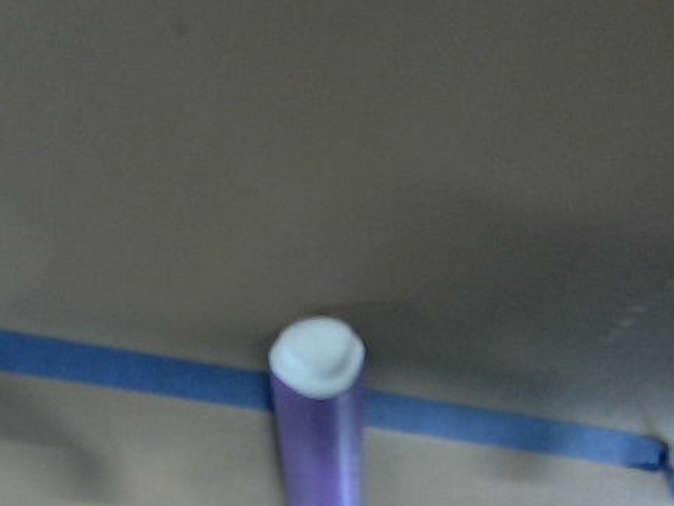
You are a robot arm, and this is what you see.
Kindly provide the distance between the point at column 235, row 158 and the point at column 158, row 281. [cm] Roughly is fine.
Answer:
~3 cm.
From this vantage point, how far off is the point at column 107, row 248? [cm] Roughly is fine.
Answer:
~12 cm.
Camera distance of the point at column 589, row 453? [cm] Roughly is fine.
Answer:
~16 cm.
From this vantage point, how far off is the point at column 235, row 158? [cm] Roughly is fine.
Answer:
~11 cm.
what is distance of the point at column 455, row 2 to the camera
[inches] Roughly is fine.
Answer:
~4 in.
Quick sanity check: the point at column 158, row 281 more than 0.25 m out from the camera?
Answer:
No.
